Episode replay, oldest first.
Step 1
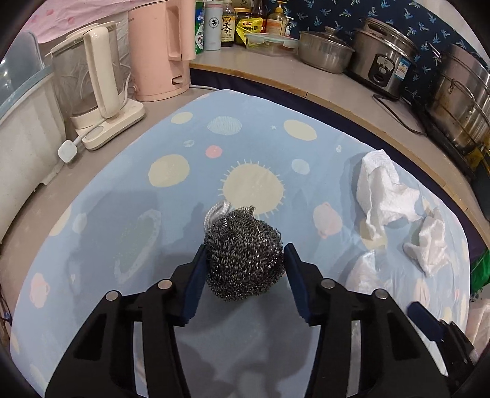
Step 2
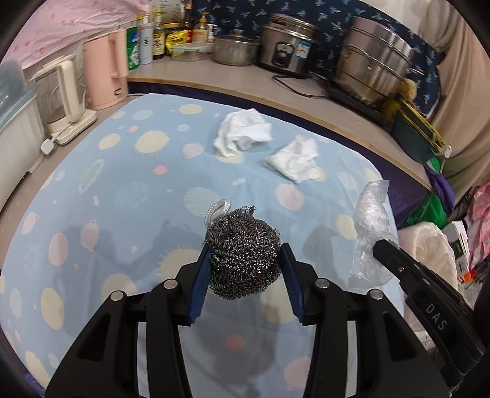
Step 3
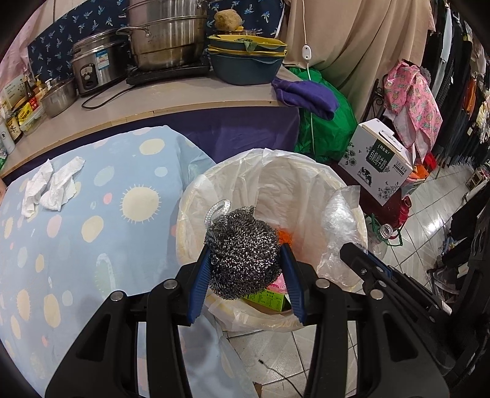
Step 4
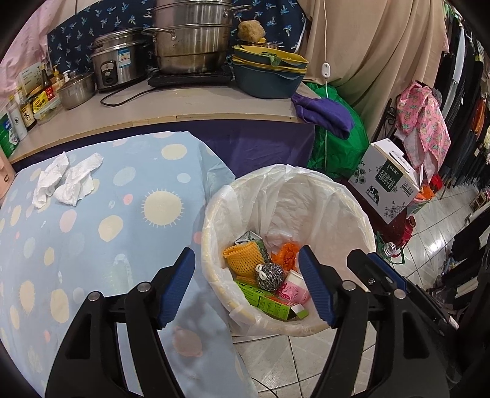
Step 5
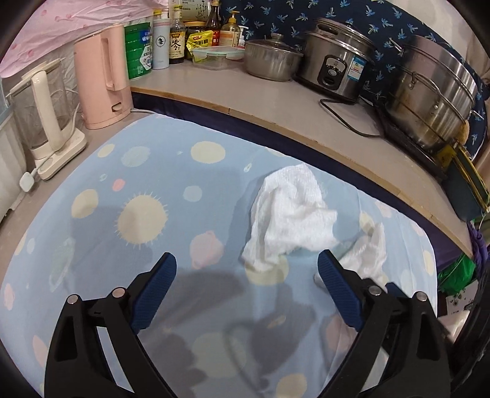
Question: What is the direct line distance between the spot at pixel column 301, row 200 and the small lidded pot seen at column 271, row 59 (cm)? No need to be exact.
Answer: 45 cm.

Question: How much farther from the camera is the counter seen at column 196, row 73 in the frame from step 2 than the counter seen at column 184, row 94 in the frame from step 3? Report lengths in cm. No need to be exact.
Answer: 7 cm.

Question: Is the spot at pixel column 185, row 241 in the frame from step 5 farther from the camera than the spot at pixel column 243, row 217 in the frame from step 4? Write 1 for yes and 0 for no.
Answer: 0

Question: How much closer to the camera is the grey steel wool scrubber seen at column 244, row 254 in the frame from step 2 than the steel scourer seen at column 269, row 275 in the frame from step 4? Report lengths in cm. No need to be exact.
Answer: 22 cm.

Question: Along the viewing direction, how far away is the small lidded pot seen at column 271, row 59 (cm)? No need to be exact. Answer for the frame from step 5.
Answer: 43 cm.

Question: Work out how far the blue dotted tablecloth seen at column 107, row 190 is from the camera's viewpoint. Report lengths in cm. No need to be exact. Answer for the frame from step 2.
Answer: 22 cm.

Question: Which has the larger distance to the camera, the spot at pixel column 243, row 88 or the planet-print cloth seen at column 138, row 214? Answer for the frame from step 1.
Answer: The spot at pixel column 243, row 88.

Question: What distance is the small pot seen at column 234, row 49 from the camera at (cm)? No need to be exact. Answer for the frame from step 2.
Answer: 54 cm.

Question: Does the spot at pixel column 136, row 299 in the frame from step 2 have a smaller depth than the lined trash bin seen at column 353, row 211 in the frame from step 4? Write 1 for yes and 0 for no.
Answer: 1

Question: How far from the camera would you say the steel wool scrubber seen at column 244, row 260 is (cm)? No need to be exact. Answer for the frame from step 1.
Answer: 10 cm.

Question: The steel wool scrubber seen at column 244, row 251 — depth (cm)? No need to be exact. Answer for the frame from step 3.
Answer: 10 cm.

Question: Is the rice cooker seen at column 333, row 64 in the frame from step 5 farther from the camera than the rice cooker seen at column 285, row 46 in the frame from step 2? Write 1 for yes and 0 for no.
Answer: 0

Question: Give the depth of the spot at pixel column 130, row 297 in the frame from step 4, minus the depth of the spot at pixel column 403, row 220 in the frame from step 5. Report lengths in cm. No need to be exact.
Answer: -19 cm.

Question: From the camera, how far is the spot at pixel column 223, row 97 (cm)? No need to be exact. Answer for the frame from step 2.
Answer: 44 cm.

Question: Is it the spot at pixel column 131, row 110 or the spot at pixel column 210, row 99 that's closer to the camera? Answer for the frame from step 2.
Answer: The spot at pixel column 131, row 110.

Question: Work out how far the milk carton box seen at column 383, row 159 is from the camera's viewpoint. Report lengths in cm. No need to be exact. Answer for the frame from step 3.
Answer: 55 cm.

